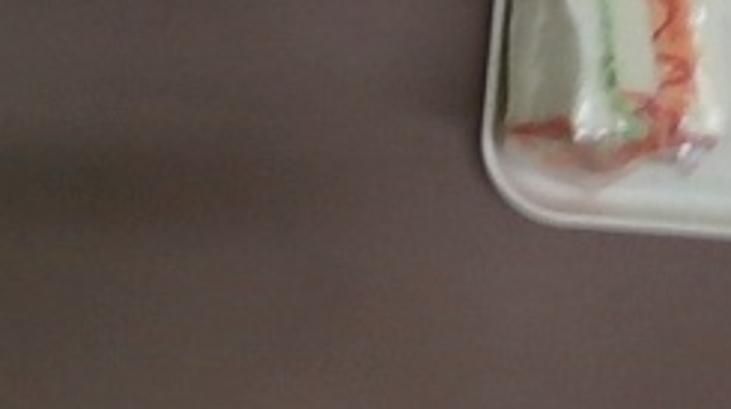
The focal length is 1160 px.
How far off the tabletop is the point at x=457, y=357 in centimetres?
around 0.0 cm
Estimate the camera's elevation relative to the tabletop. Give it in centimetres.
around 42.9 cm
